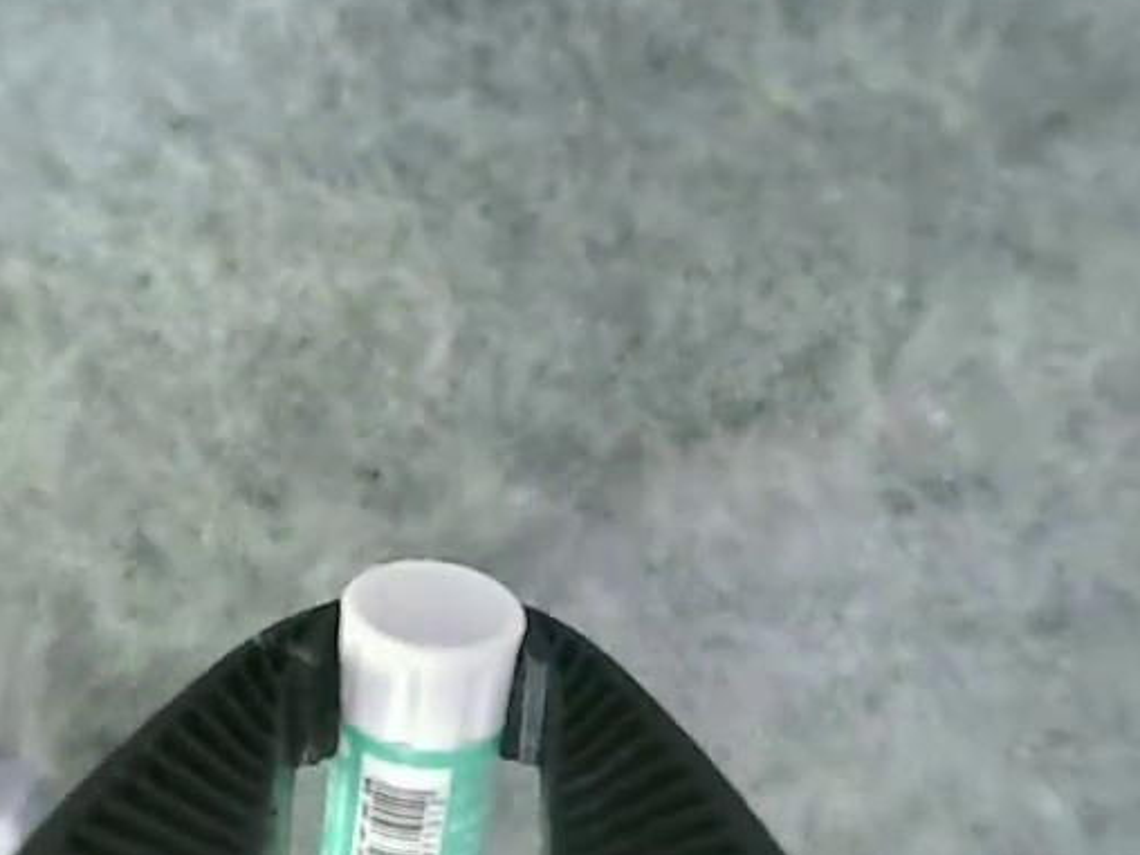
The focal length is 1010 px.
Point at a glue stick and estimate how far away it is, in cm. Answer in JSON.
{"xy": [431, 631], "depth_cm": 11.5}
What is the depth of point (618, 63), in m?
0.118
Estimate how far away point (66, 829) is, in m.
0.089
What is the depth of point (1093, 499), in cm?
12.8
